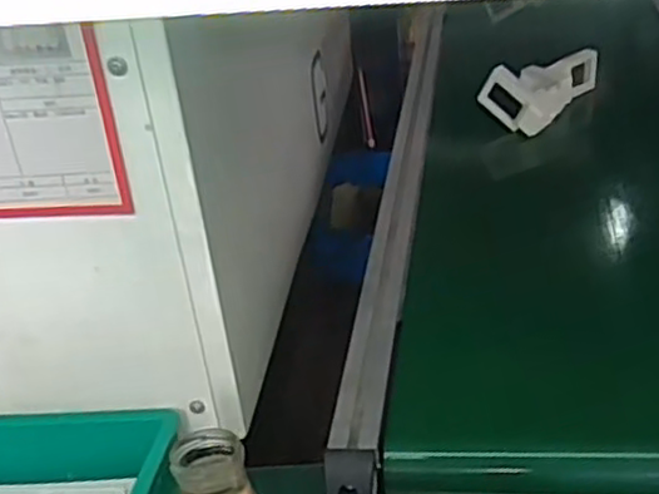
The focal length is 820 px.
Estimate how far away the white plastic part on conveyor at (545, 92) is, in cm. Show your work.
Endpoints: (477, 102), (597, 79)
Physical span ≈ 18.1 cm
Span in the image = sqrt((597 - 477)^2 + (102 - 79)^2) = 122 px
Distance from the camera = focal length * physical span / span in the image = 820 * 18.1 / 122 = 121.7 cm
